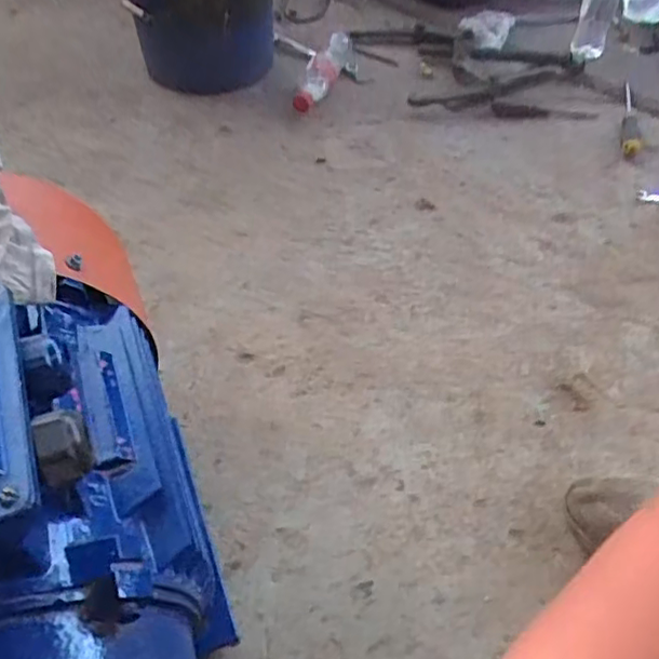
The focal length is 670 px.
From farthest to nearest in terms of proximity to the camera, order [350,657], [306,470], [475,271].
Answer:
1. [475,271]
2. [306,470]
3. [350,657]

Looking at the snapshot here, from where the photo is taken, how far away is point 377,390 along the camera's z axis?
809mm

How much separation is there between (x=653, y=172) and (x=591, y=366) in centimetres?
37.0

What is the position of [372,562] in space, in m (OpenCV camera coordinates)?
(0.043, 0.237, 0.682)

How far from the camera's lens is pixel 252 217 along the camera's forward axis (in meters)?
0.966

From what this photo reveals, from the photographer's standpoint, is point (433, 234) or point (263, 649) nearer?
point (263, 649)

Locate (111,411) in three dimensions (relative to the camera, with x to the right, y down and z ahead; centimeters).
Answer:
(-16.0, 6.0, 49.2)

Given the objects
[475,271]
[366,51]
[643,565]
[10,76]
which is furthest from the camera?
[10,76]

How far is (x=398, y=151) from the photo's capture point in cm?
100.4

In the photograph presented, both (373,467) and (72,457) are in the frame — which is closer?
(72,457)

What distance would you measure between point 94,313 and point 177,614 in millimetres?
250

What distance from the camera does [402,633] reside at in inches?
25.20

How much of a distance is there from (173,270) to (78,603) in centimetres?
57.9

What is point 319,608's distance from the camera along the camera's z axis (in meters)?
0.651

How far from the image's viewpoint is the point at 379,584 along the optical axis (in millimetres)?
669

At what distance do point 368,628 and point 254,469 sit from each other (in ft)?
0.669

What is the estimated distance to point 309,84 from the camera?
111.6 centimetres

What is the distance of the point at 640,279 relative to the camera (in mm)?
905

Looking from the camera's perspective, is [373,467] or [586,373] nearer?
[373,467]

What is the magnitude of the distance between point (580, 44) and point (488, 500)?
728 millimetres

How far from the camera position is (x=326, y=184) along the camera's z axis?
99.2 cm

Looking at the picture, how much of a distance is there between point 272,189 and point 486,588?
62.4 centimetres

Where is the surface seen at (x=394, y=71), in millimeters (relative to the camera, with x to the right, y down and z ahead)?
(102, -402, 1045)
